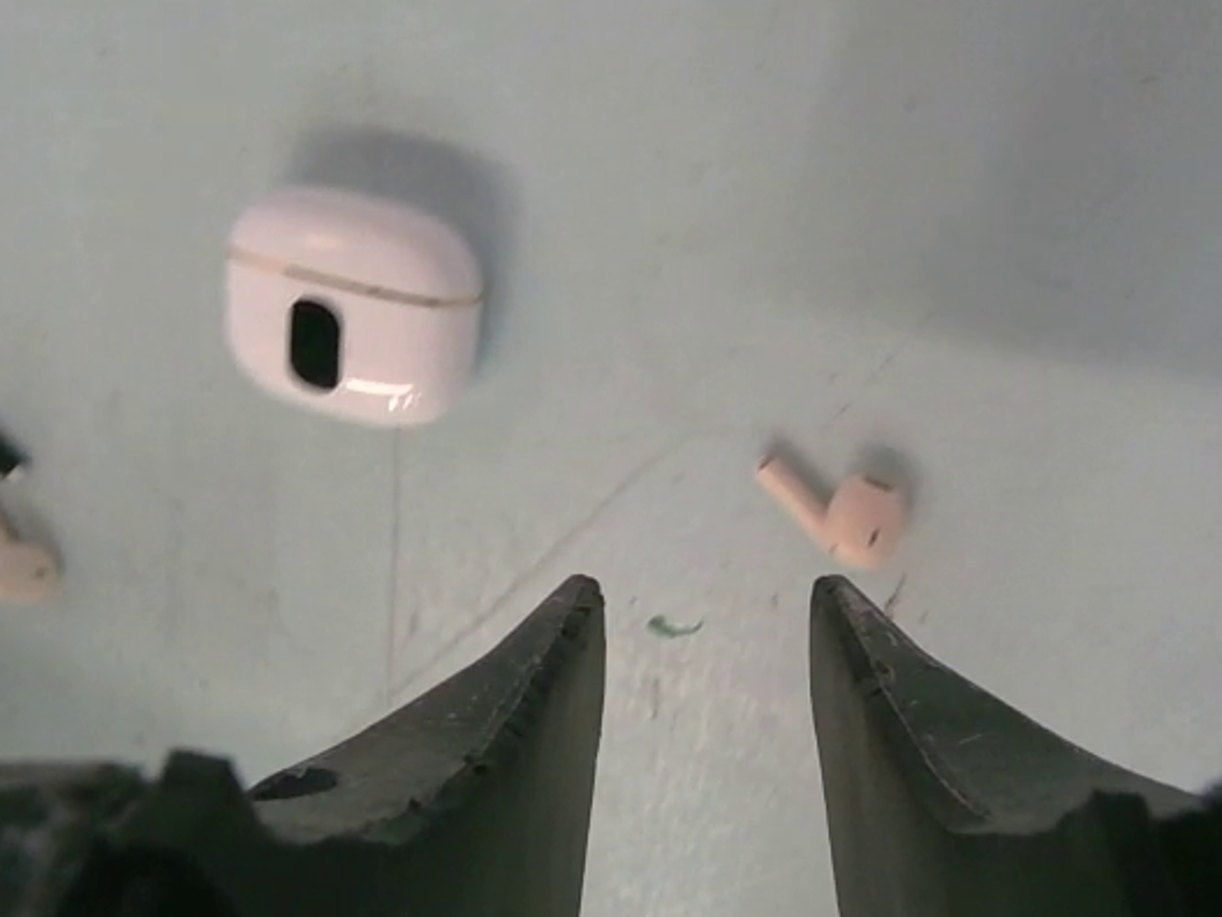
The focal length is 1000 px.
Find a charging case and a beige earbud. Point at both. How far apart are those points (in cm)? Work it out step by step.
Charging case: at (355, 276), depth ≈ 18.9 cm
Beige earbud: at (852, 526), depth ≈ 19.8 cm
Offset in the image plane ≈ 10.7 cm
Depth offset = 19.8 - 18.9 = 0.9 cm
Total distance = sqrt(offset in the image plane^2 + depth offset^2) = sqrt(10.7^2 + 0.9^2) = 10.7 cm
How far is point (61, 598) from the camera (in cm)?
26.5
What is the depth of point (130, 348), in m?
0.236
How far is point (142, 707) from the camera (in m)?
0.269
